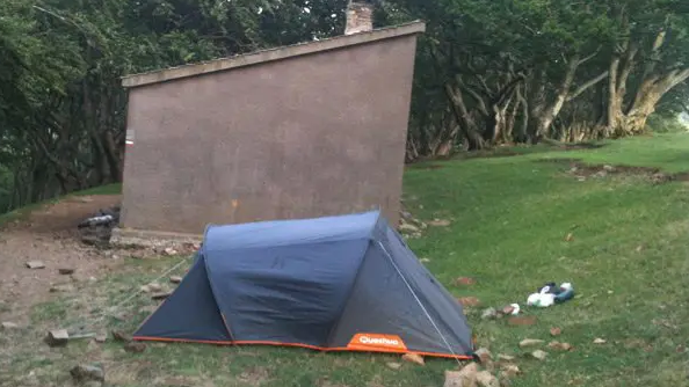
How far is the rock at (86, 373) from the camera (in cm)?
814.8
